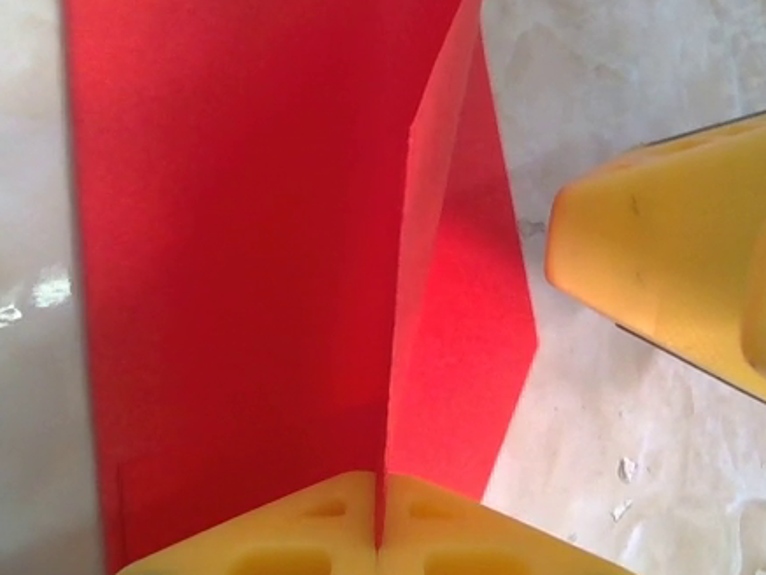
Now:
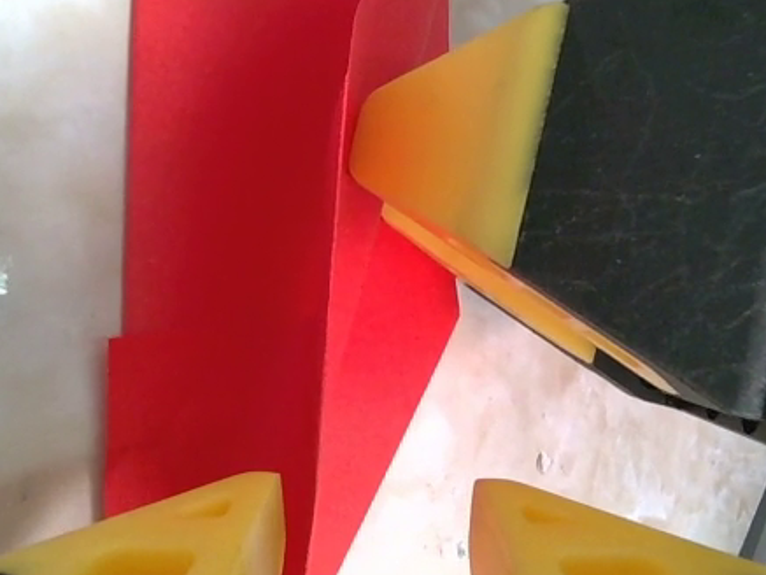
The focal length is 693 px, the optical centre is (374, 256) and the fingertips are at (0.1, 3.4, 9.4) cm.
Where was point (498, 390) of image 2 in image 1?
[564, 396]
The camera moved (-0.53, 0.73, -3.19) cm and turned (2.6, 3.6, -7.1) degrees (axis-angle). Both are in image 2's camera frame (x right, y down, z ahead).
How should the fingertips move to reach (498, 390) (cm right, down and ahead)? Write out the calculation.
Same point in image 1: (564, 396)
Lens distortion: small
Without the rotation = (564, 396) rotated by (-2.6, -3.6, 7.1) degrees = (499, 446)
Disparity in y = 446 - 390 = 56 px
Pixels from centre = 446 - 256 = 190 px
Depth = (focal length · move down - pixels from centre · move ahead) / disparity = (693 · 0.73 - 190 · (-3.19)) / 56 = (505.89 - (-606.1)) / 56 = 1111.99 / 56 = 19.9 cm
Right of the camera = (x - centre x) · depth / focal length = (498 - 374) · 19.9 / 693 = 3.6 cm
Down from the camera = (y - centre y) · depth / focal length = (390 - 256) · 19.9 / 693 = 3.8 cm
From the fingertips = (right, down, depth) - fingertips = (3.6, 3.8, 19.9) - (0.1, 3.4, 9.4) = (3.5, 0.4, 10.5) cm
Between the fingers? no
